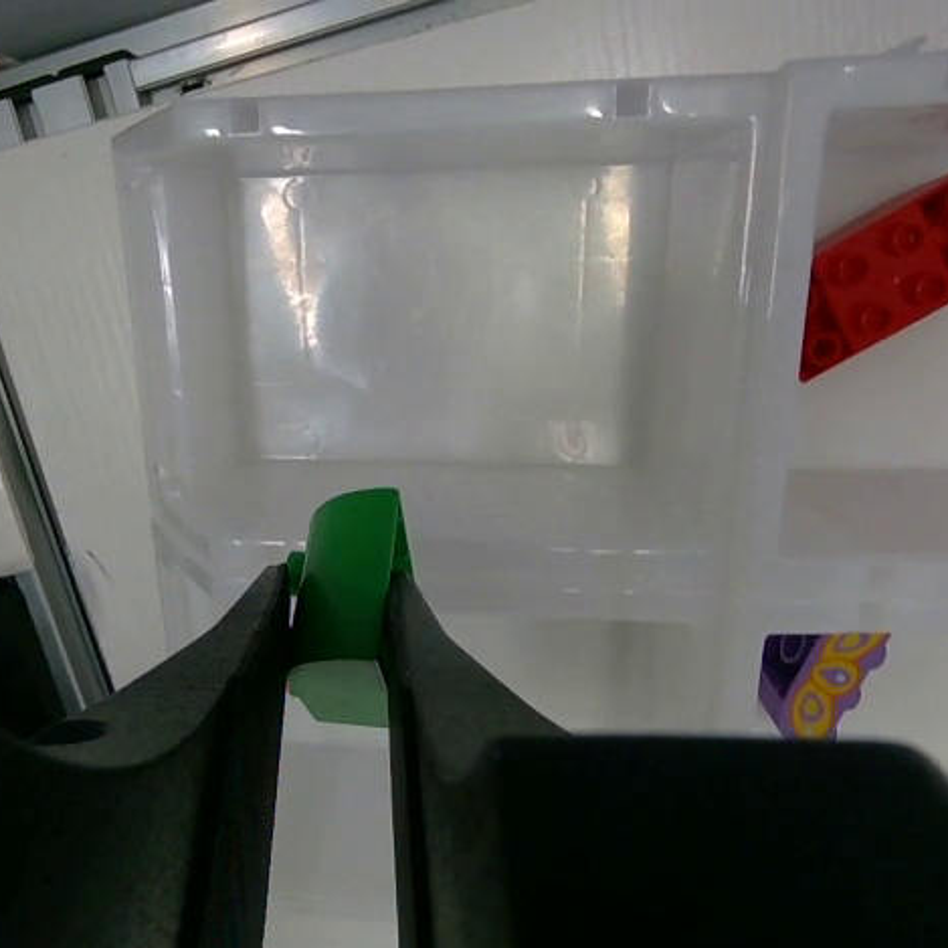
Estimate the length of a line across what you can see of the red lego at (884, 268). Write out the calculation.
Physical size: about 3.4 cm
Endpoints: (859, 221), (914, 322)
Apparent size = sqrt((914 - 859)^2 + (322 - 221)^2) = 115 px
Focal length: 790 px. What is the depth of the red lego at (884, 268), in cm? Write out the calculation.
Distance = focal length * physical size / apparent size = 790 * 3.4 / 115 = 23.4 cm
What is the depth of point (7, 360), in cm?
30.5
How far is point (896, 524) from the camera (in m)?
0.211
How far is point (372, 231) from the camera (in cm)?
26.5
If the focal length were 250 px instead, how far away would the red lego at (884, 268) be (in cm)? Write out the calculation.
Distance = focal length * physical size / apparent size = 250 * 3.4 / 115 = 7.4 cm
